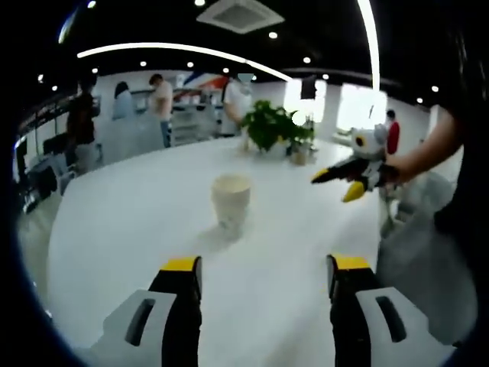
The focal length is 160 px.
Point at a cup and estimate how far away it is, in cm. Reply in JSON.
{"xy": [231, 195], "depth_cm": 27.5}
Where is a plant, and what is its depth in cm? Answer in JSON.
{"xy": [270, 125], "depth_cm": 72.0}
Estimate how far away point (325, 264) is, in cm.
27.8
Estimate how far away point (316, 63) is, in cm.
355.6
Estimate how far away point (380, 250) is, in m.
0.296
